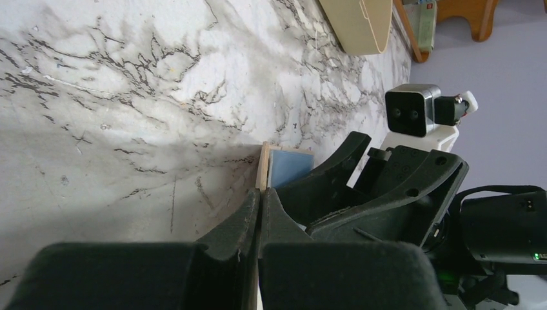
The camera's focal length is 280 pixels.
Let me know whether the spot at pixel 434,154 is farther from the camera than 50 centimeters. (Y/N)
N.
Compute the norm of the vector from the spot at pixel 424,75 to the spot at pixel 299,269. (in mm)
888 millimeters.
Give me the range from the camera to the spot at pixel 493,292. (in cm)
26.3 centimeters.
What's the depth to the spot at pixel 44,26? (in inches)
4.0 inches.
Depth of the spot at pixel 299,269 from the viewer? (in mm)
32 millimeters.
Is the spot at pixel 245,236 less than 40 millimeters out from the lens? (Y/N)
N.
